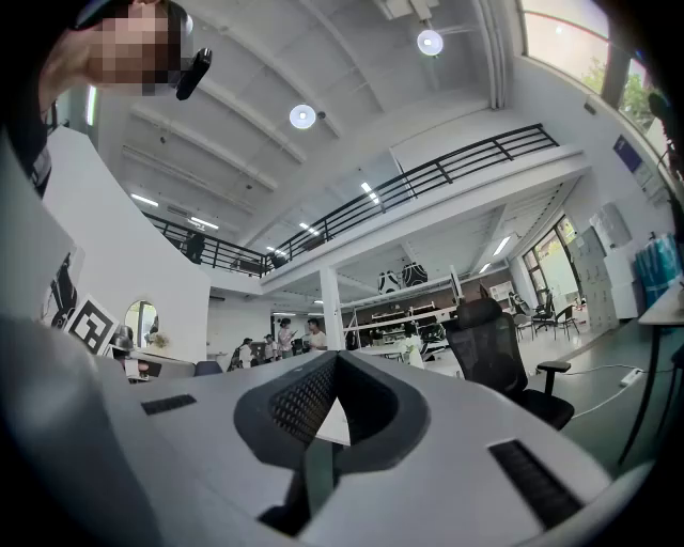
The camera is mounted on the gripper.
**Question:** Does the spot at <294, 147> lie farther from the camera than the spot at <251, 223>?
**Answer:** no

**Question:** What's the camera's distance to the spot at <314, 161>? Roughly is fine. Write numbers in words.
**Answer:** four hundred fifty centimetres

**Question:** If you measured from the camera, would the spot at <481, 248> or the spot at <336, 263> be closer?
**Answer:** the spot at <336, 263>

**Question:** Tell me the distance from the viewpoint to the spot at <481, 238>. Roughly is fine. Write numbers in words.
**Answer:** three hundred four centimetres

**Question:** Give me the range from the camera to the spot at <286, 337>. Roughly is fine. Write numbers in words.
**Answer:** three hundred seventeen centimetres

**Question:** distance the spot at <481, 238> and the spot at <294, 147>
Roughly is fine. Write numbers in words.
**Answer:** five hundred eighty-four centimetres

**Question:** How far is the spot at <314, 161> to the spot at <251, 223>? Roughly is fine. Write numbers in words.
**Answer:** three hundred seventy-four centimetres

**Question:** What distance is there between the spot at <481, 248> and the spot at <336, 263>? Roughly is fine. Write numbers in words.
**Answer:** three hundred eighty-eight centimetres

